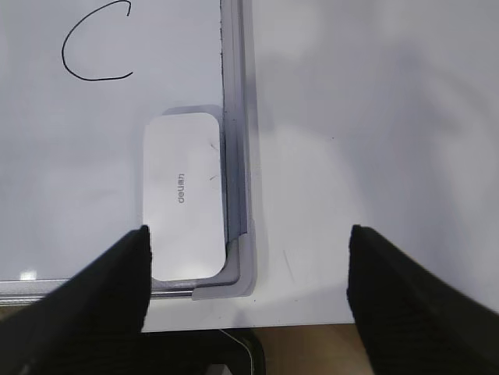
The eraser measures 2.4 inches across.
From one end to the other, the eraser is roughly 5.2 inches.
